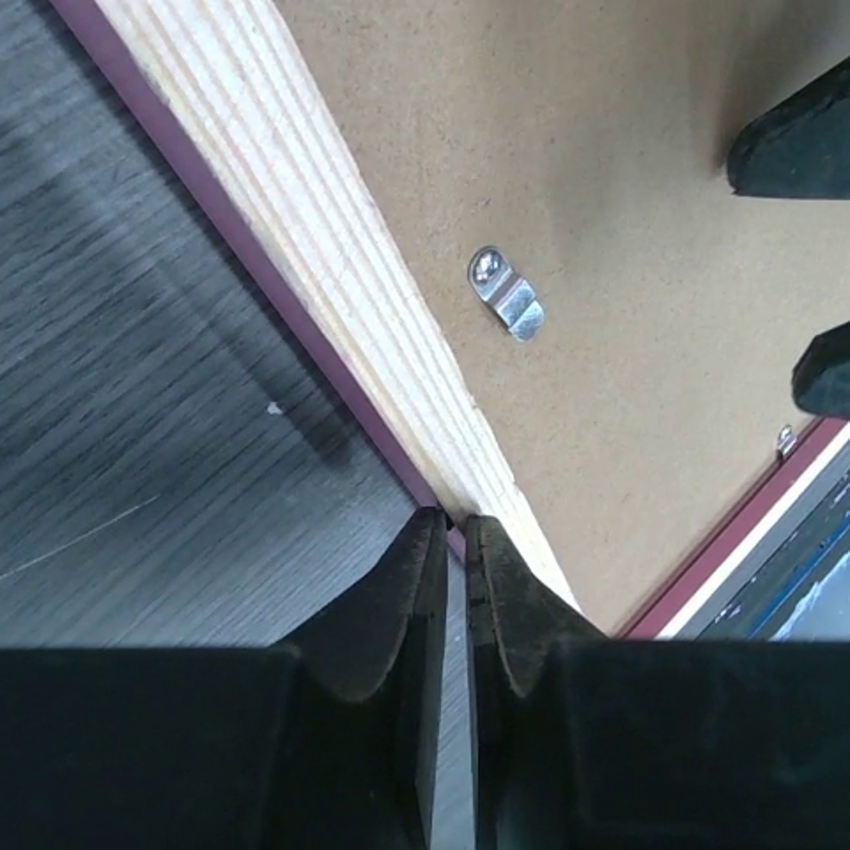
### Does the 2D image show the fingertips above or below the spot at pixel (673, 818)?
above

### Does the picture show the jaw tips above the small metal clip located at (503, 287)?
no

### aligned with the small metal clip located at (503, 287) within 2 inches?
yes

